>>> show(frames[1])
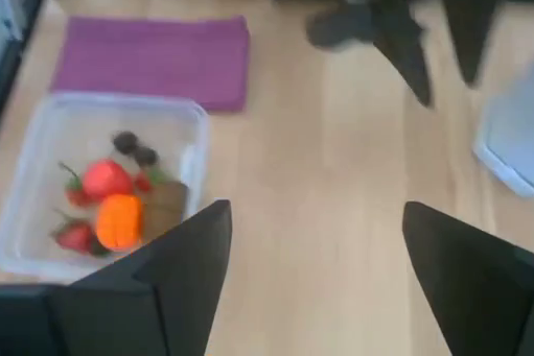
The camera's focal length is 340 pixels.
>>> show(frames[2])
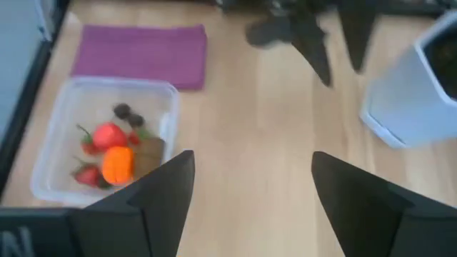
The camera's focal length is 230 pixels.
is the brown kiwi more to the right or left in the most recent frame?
Left
